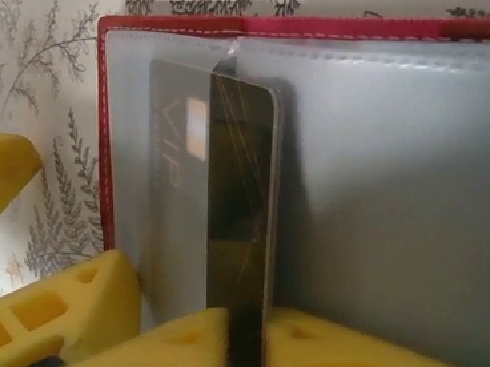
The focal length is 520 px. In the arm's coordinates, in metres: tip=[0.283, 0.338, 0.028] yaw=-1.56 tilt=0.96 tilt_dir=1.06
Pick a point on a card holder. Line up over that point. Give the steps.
Card holder: pixel (409, 214)
Going straight down, the gripper lands at: (246, 331)
Offset right in the image ≈ 0.028 m
Offset up in the image ≈ 0.024 m
Image right, in the arm's axes = (cos(yaw), sin(yaw)) = (cos(-1.56), sin(-1.56)) = (0.011, -1.000)
Image up, in the arm's axes = (-sin(yaw), cos(yaw)) = (1.000, 0.011)
Move = offset right × image right + offset up × image up = 0.028 × (0.011, -1.000) + 0.024 × (1.000, 0.011) = (0.024, -0.028) m
Target = tip + move = (0.283, 0.338) + (0.024, -0.028) = (0.307, 0.310) m
Length of the move = √(0.024² + (-0.028)²) = 0.037 m
Lined up to begin with (within 0.02 m)? 0.037 ≥ 0.02, so no
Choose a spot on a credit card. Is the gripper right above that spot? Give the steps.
Credit card: pixel (243, 201)
Going straight down, the gripper lands at: (246, 331)
Offset right in the image ≈ -0.002 m
Offset up in the image ≈ 0.023 m
Image right, in the arm's axes = (cos(yaw), sin(yaw)) = (cos(-1.56), sin(-1.56)) = (0.011, -1.000)
Image up, in the arm's axes = (-sin(yaw), cos(yaw)) = (1.000, 0.011)
Move = offset right × image right + offset up × image up = -0.002 × (0.011, -1.000) + 0.023 × (1.000, 0.011) = (0.023, 0.002) m
Target = tip + move = (0.283, 0.338) + (0.023, 0.002) = (0.306, 0.340) m
Length of the move = √(0.023² + 0.002²) = 0.023 m
Lined up (within 0.02 m)? 0.023 ≥ 0.02, so no
